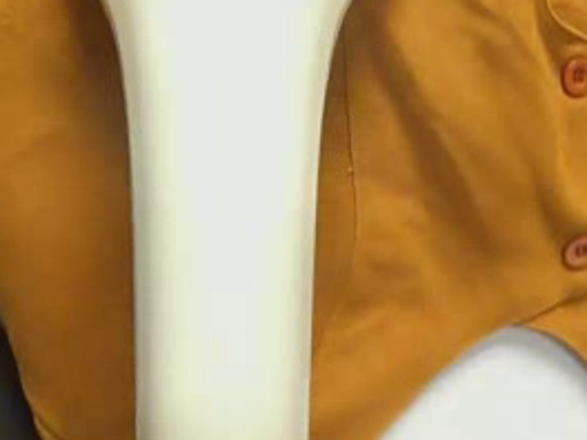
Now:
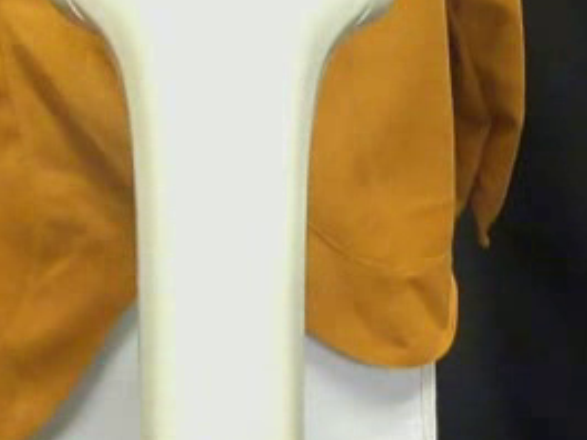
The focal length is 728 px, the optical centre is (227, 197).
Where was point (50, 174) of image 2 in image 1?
[382, 198]
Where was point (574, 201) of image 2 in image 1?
out of view
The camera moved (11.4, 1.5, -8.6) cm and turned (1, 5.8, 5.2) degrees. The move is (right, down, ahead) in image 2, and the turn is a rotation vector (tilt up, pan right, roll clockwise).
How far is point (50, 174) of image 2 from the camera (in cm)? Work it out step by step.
In image 1: (382, 198)
Lens distortion: small
Corrected for the turn = (382, 198) rotated by (-1, -5.8, -5.2) degrees = (306, 200)
Shift in x = 306 - 50 = 256 px
Pixels from centre = 306 - 227 = 79 px
Depth = (focal length * move right - pixels from centre * move ahead) / shift = (728 * 11.4 - 79 * (-8.6)) / 256 = (8299.2 - (-679.4)) / 256 = 8978.6 / 256 = 35.1 cm
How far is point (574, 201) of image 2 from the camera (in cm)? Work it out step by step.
In image 1: out of view, so can't triangulate
Estimated depth: about 77.5 cm
